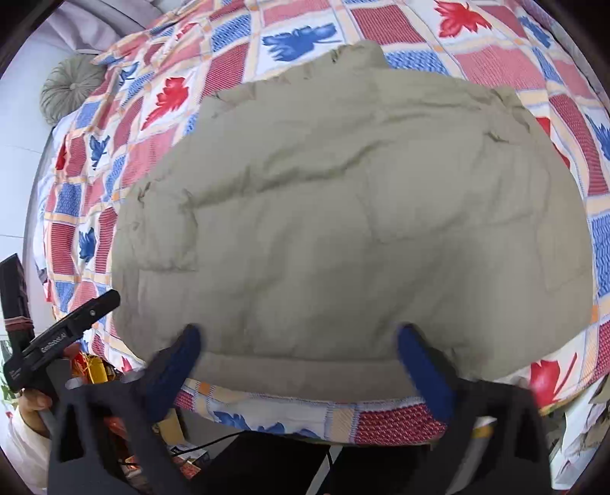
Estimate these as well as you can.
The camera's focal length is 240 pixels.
Question: Camera-to-point (403, 165) range?
[A] 26 centimetres
[B] 14 centimetres
Answer: B

Question: Camera-to-point (325, 157) range?
[A] 15 centimetres
[B] 30 centimetres
[C] 57 centimetres
Answer: A

Question: Camera-to-point (285, 227) range?
[A] 16 centimetres
[B] 10 centimetres
Answer: A

Question: Camera-to-point (217, 200) range?
[A] 11 centimetres
[B] 29 centimetres
[C] 7 centimetres
[D] 18 centimetres
Answer: D

Question: Camera-to-point (389, 374) range?
[A] 7 centimetres
[B] 14 centimetres
[C] 27 centimetres
Answer: B

Question: Camera-to-point (320, 170) range?
[A] 26 centimetres
[B] 16 centimetres
[C] 9 centimetres
[D] 43 centimetres
Answer: B

Question: Depth to point (259, 329), please.
[A] 17 centimetres
[B] 32 centimetres
Answer: A

